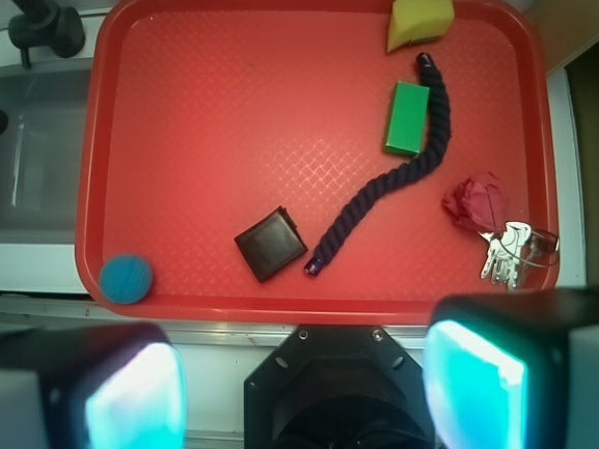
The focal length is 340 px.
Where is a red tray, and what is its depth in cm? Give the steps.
Pixel: (116, 128)
Edge pixels: (83, 151), (552, 157)
Size in the image = √((552 − 83)² + (157 − 151)²) = 469 px
True size ≈ 42.1 cm
Depth = focal length × true size ÷ size in the image = 340 × 42.1 ÷ 469 = 30.5 cm
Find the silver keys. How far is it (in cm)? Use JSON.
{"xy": [507, 253], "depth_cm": 29.2}
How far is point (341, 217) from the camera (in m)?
0.298
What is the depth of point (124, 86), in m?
0.319
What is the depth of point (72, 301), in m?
0.308
